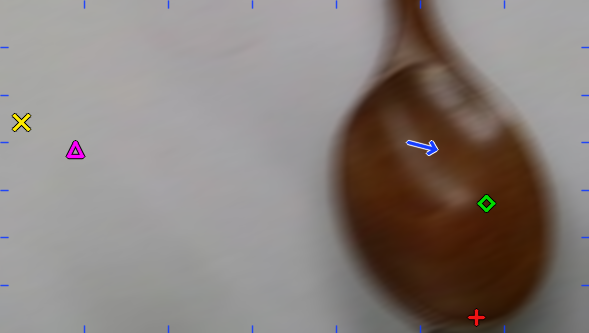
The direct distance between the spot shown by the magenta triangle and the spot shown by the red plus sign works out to 9.9 centimetres.
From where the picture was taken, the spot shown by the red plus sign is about 13.5 centimetres away.
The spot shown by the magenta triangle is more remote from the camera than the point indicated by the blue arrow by 2.6 centimetres.
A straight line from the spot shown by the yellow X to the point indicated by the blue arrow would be 10.3 centimetres long.
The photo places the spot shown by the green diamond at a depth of 14.3 centimetres.
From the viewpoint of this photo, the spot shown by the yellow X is 18.1 centimetres away.
